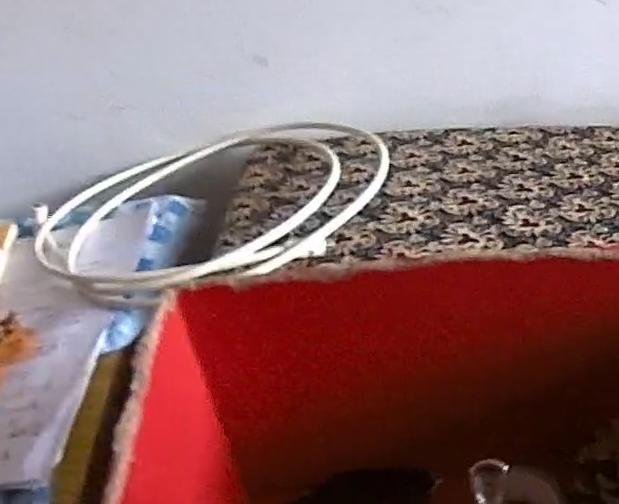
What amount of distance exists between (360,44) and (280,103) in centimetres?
9.1

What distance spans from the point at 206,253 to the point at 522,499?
1.136ft

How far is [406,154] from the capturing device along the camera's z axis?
0.580 meters

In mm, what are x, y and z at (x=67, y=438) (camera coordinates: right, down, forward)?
(-148, 103, 378)

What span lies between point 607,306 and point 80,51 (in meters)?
0.539

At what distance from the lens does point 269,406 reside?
277 millimetres

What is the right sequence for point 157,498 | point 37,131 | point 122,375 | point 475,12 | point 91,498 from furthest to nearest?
point 37,131 → point 475,12 → point 122,375 → point 91,498 → point 157,498

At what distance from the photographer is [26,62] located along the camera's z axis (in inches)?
23.94

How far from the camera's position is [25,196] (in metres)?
0.686

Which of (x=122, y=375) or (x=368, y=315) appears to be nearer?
(x=368, y=315)

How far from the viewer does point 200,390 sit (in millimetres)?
262

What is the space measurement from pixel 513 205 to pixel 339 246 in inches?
5.35

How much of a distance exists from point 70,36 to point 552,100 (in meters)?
0.453

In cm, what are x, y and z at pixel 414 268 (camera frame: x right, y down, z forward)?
(3.7, 0.6, 23.5)

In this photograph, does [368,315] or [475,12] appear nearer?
[368,315]

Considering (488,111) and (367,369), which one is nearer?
(367,369)

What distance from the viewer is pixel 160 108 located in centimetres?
63.4

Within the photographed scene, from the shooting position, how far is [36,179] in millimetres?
676

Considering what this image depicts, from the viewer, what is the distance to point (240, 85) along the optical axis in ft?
2.028

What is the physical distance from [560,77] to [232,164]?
0.311 meters

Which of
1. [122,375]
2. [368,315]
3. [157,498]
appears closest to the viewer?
[157,498]

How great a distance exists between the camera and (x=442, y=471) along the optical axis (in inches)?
11.73

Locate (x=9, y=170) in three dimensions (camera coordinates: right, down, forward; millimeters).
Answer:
(-320, -98, 670)
